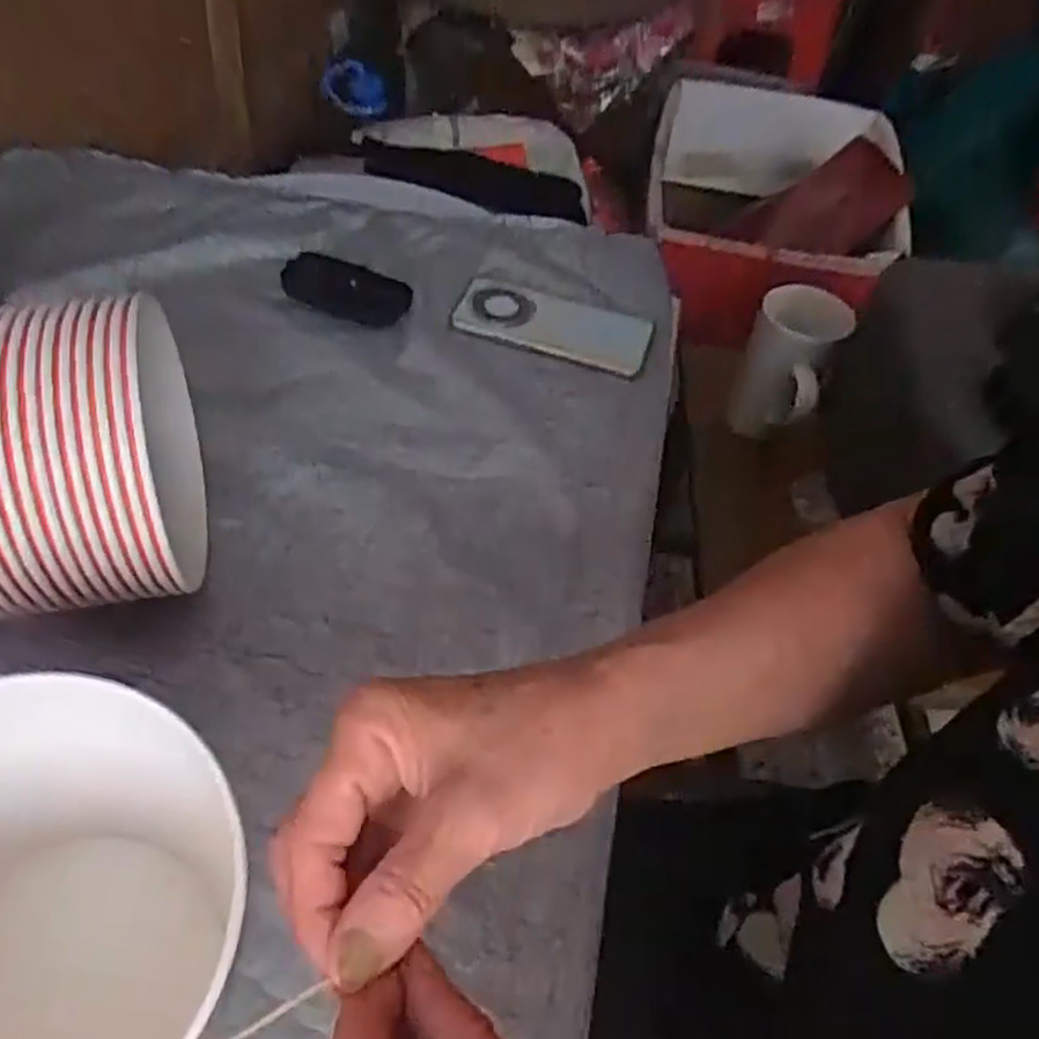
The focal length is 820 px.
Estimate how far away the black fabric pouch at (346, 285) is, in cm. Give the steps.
Edge pixels: (281, 270), (409, 310)
True size: about 11.3 cm
Apparent size = sqrt((409 - 281)^2 + (310 - 270)^2) = 134 px
Distance from the camera = focal length * true size / apparent size = 820 * 11.3 / 134 = 69.1 cm
